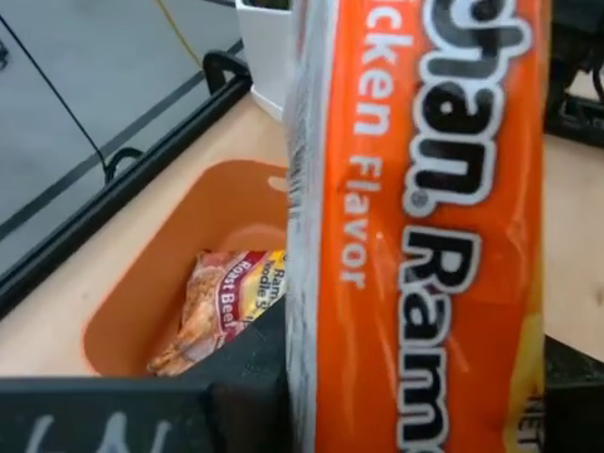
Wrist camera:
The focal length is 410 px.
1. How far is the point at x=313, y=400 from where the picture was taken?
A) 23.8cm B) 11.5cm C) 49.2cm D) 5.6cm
D
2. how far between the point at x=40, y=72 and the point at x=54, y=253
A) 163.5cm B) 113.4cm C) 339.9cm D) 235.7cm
D
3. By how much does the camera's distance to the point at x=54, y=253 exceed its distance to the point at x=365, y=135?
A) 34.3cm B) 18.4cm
A
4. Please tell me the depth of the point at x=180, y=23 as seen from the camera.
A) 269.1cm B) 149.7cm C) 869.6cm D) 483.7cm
A
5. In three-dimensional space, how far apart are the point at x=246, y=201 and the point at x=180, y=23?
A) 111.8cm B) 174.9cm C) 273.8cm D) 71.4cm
C
